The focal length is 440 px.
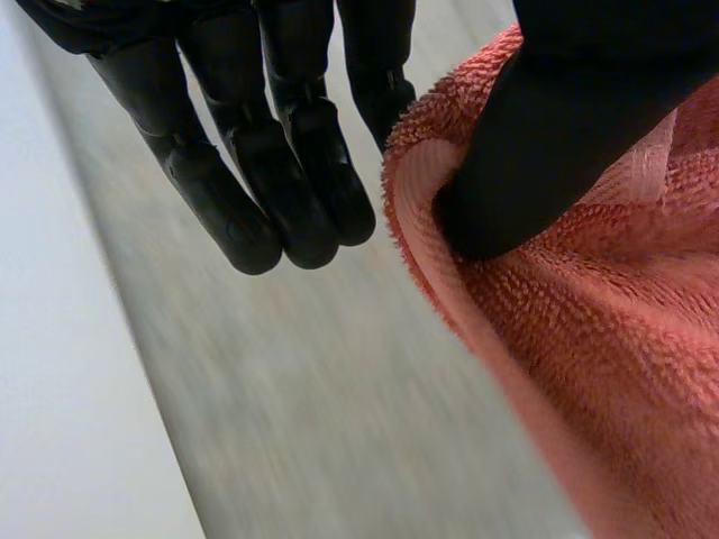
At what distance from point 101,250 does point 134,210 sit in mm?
67

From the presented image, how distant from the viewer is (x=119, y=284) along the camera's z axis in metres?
0.559

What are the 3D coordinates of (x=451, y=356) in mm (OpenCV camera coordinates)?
(107, 99, 523)

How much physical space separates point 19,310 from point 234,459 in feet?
0.956

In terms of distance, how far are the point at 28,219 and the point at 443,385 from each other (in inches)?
20.45

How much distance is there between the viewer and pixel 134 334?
1.817 feet

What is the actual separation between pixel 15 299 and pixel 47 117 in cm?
24.8

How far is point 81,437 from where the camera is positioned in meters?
0.481

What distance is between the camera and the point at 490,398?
1.692ft

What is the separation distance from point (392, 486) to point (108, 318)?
0.402 m

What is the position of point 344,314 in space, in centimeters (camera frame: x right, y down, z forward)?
(-2.0, 5.1, 53.6)

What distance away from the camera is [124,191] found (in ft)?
1.857

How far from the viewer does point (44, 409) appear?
0.463 meters

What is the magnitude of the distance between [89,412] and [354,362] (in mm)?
306

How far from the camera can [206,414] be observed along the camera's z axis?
54.1 centimetres

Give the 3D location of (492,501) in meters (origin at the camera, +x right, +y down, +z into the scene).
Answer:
(0.154, 0.266, 0.510)

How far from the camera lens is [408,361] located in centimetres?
52.6

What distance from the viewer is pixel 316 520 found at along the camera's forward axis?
52.4 cm
